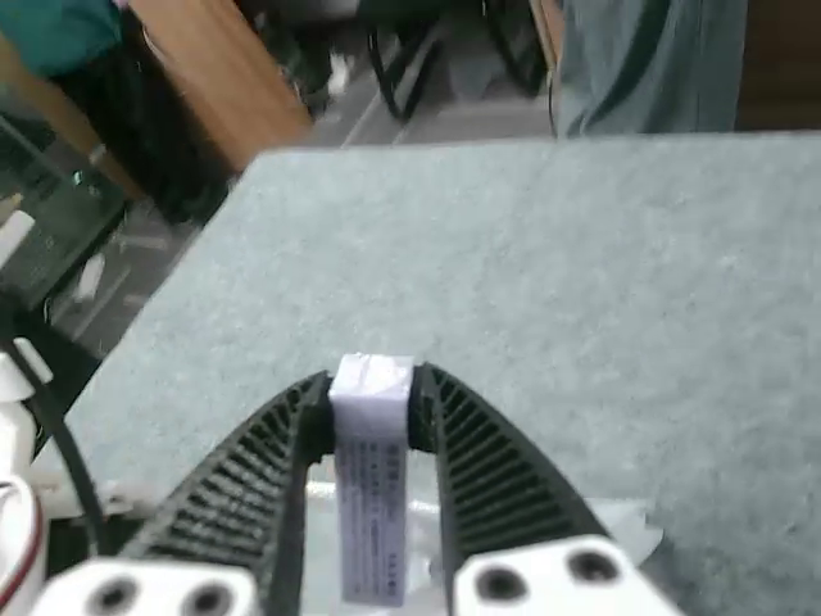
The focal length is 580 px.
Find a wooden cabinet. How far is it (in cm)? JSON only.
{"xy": [217, 77], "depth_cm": 173.5}
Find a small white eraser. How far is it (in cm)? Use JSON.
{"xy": [371, 488], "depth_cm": 13.1}
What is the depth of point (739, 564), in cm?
27.7
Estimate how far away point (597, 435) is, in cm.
34.0
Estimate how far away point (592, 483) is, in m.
0.33
